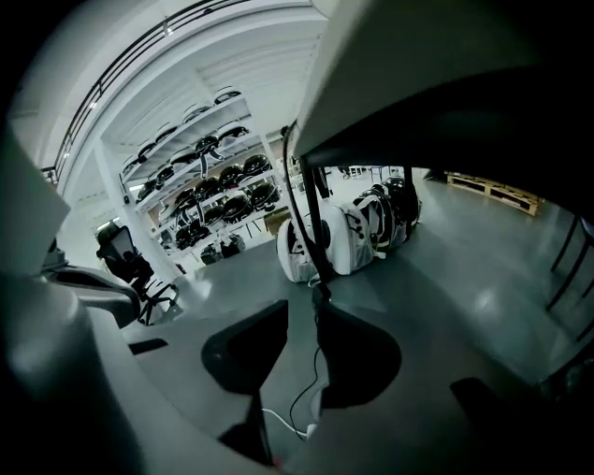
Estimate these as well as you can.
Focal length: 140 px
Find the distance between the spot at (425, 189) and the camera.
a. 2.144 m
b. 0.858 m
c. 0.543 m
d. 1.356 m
d.
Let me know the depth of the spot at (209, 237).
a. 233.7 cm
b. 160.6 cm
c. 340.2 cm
b.
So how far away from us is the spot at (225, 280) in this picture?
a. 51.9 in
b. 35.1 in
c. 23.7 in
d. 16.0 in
a.
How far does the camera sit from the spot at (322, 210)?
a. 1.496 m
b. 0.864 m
b.
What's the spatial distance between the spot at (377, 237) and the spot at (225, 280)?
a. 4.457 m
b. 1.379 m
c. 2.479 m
b.
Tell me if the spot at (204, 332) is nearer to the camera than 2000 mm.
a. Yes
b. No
a.
